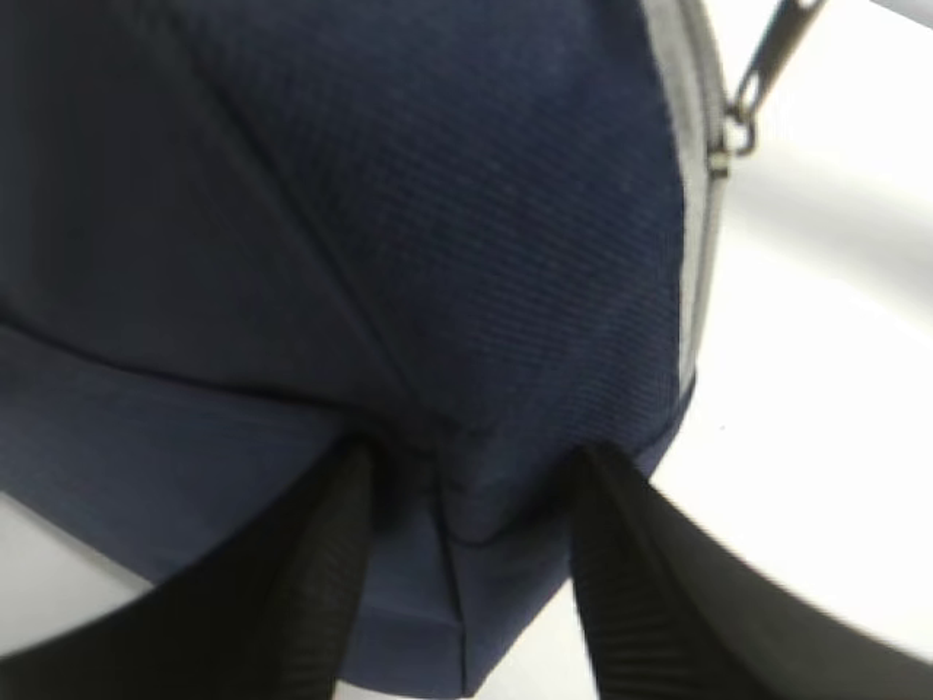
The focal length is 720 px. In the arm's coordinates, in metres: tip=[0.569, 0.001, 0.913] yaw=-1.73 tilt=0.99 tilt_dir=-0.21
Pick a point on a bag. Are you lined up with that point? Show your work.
Bag: at (354, 269)
Where the gripper would land if it went straight down: (480, 515)
Offset right in the image ≈ -0.019 m
Offset up in the image ≈ 0.008 m
Image right, in the arm's axes = (cos(yaw), sin(yaw)) = (cos(-1.73), sin(-1.73)) = (-0.159, -0.987)
Image up, in the arm's axes = (-sin(yaw), cos(yaw)) = (0.987, -0.159)
Move = offset right × image right + offset up × image up = -0.019 × (-0.159, -0.987) + 0.008 × (0.987, -0.159) = (0.011, 0.017) m
Target = tip + move = (0.569, 0.001) + (0.011, 0.017) = (0.580, 0.018) m
Length of the move = √(0.011² + 0.017²) = 0.02025 m
Lined up (within 0.02 m)? 0.02025 ≥ 0.02, so no
